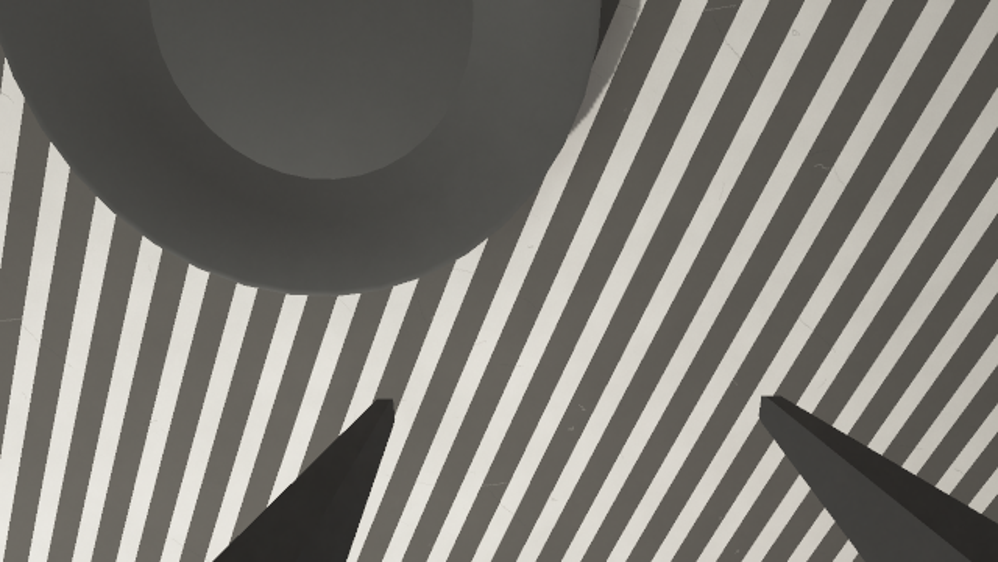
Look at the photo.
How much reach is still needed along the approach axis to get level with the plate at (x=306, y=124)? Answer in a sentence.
Only counting the approach direction, the plate is forward of the fingertip plane by 5.0 inches.
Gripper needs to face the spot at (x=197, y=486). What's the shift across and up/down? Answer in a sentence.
The gripper is lined up with the spot at (x=197, y=486) once it moves 7.7 inches left and 5.1 inches down.
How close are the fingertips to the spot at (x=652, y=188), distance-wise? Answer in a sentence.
From the fingertips, the distance to the spot at (x=652, y=188) comes to 5.8 inches.
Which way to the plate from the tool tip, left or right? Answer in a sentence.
Relative to the end effector, the plate falls on the left.
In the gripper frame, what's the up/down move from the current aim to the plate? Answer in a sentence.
In the eye-in-hand camera, the up/down gap between the gripper's aim and the plate is 2.8 inches up.
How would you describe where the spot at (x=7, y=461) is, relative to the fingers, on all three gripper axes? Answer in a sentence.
The hand-frame displacement from the fingertips to the spot at (x=7, y=461) is 11.9 inches left, 4.4 inches down and 4.9 inches forward.
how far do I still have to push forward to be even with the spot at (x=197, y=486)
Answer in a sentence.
The along-axis distance from the fingertips to the spot at (x=197, y=486) works out to 5.0 inches.
